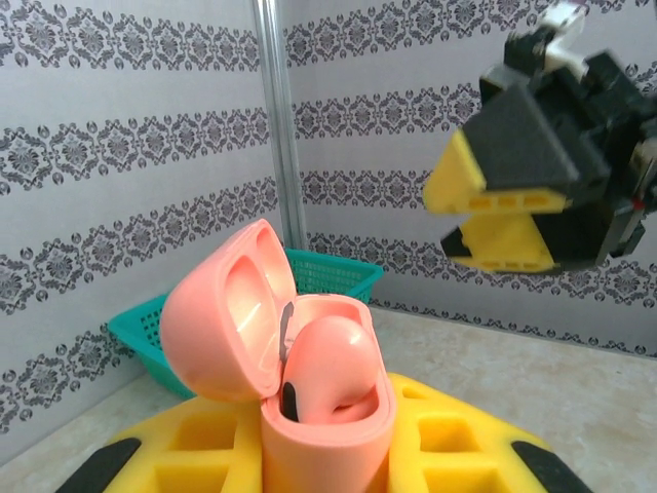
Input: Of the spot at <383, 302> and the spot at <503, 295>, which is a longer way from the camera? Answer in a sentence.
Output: Out of the spot at <383, 302> and the spot at <503, 295>, the one further from the camera is the spot at <383, 302>.
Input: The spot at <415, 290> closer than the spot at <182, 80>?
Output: no
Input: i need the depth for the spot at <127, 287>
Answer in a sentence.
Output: The distance from the camera to the spot at <127, 287> is 59.0 centimetres.
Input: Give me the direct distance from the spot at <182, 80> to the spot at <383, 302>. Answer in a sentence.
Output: In the real scene, the spot at <182, 80> and the spot at <383, 302> are separated by 55.0 centimetres, point to point.
